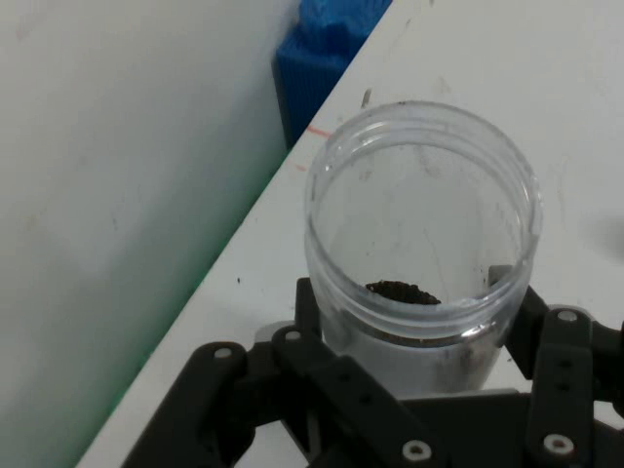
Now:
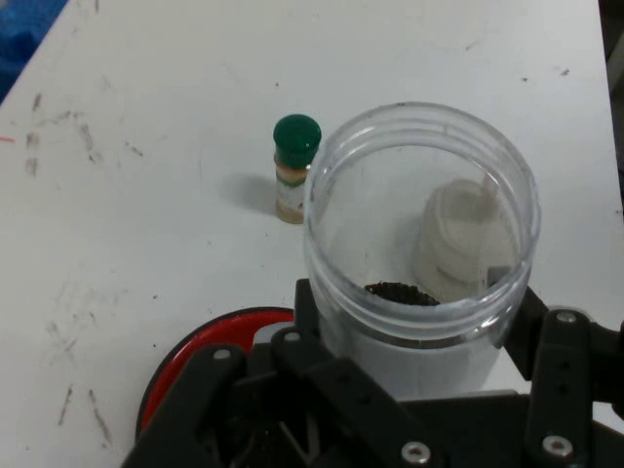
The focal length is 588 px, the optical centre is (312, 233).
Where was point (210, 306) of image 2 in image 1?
hidden
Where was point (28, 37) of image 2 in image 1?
[342, 29]
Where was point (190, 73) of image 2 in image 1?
[542, 83]
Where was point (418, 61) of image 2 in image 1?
out of view
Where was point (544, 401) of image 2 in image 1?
on the gripper
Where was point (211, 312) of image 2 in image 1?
hidden
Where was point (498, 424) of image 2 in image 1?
on the gripper
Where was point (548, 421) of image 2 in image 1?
on the gripper
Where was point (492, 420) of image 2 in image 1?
on the gripper
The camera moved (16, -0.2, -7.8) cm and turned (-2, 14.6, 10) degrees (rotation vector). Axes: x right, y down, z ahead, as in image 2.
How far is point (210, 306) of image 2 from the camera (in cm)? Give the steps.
In image 1: hidden, so can't triangulate
Estimated depth ≈ 46.6 cm
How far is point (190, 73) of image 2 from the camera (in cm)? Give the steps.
In image 1: (542, 83)
Lens distortion: small
Without the rotation = (542, 83) rotated by (2, -14.6, -10) degrees = (355, 47)
Disparity in x = 355 − 190 = 165 px
Pixels from centre = 355 − 312 = 43 px
Depth = (focal length × move right − pixels from centre × move ahead) ÷ disparity = (588 × 16 − 43 × (-7.8)) ÷ 165 = (9408 − (-335.4)) ÷ 165 = 9743.4 ÷ 165 = 59.1 cm
